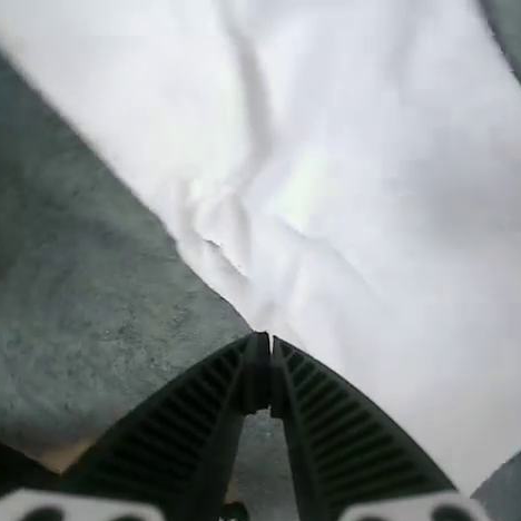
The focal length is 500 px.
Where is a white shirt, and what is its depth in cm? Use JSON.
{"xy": [403, 223], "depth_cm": 21.3}
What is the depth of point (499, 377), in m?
0.244
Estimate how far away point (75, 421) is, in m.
0.255
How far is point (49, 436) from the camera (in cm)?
25.9
